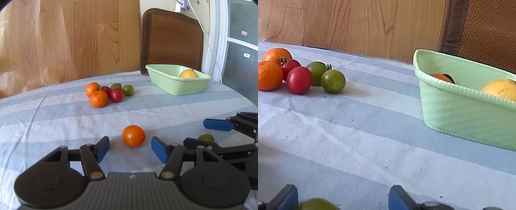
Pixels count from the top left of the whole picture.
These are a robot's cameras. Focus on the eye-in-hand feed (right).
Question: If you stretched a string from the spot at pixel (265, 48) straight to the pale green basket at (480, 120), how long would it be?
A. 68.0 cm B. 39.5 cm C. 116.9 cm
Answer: B.

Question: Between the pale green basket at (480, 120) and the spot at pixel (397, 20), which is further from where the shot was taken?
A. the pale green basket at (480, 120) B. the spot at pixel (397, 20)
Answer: B.

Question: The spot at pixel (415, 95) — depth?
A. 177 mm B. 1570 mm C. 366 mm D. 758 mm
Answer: C.

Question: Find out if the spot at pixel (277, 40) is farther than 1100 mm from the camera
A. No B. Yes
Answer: A.

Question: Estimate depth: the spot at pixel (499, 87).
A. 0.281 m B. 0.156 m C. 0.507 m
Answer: A.

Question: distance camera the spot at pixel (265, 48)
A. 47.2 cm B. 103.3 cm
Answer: A.

